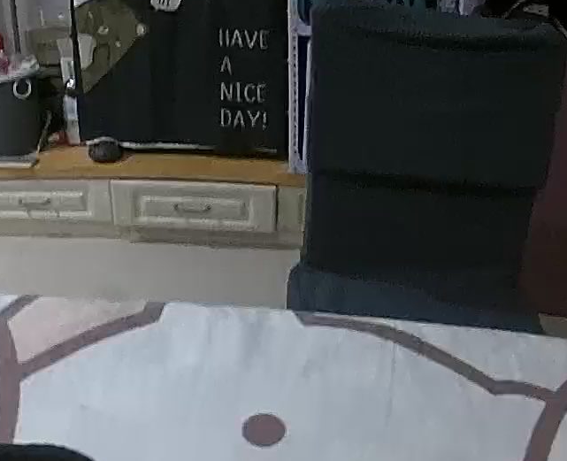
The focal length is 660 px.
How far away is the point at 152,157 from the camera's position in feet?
6.41

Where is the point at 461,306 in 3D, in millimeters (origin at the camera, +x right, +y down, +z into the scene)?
(275, 105, 984)

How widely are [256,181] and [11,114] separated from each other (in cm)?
77.1

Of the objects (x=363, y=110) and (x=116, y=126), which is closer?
(x=363, y=110)

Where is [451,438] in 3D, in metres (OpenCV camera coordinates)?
(0.081, 0.091, 0.290)

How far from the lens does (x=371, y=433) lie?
0.29 metres

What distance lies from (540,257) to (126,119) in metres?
1.23

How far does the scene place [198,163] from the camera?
1.94 m

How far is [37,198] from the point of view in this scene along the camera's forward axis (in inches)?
76.19

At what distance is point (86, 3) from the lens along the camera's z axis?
177.2 centimetres

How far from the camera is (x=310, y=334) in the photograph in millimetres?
353

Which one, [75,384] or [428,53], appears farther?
[428,53]

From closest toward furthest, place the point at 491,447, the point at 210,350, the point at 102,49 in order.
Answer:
the point at 491,447 < the point at 210,350 < the point at 102,49

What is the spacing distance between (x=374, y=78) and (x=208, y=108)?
3.476 ft

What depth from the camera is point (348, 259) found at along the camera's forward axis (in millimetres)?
1035

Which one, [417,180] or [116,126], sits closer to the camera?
[417,180]

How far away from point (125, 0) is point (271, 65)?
0.44m

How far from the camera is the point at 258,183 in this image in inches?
74.58

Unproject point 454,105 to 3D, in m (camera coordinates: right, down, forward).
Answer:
(0.248, -0.184, 0.917)

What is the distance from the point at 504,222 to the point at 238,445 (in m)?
0.83

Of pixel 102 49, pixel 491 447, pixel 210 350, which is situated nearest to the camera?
pixel 491 447

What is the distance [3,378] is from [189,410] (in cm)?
9.8

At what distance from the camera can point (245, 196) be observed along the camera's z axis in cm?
191.9
